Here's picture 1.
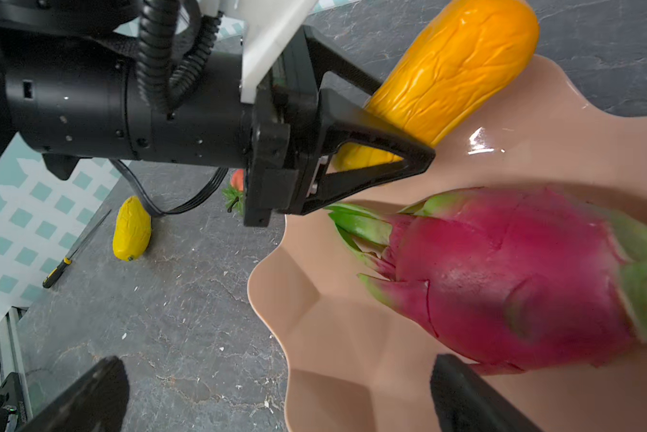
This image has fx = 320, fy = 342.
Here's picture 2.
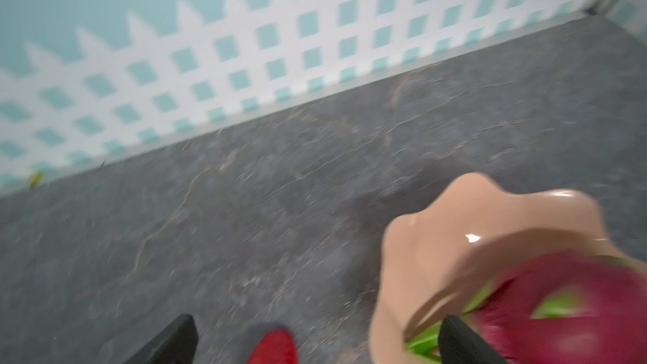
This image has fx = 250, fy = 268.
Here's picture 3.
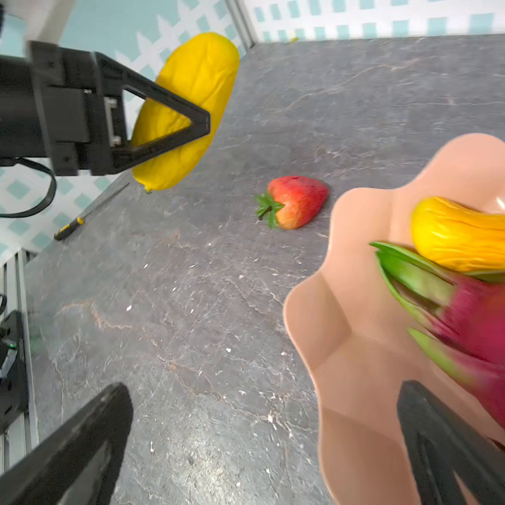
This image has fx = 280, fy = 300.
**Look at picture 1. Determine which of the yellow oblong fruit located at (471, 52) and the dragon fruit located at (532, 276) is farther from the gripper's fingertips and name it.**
yellow oblong fruit

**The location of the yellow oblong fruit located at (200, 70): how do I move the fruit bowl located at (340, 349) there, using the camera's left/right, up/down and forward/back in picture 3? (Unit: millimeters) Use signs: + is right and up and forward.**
-103, +195, +17

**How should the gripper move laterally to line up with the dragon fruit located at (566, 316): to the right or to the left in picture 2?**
right

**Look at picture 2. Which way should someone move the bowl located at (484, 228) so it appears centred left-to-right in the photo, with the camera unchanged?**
left

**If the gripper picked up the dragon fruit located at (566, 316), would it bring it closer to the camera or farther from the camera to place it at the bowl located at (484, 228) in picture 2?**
farther

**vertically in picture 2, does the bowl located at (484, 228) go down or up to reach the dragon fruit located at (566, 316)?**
down

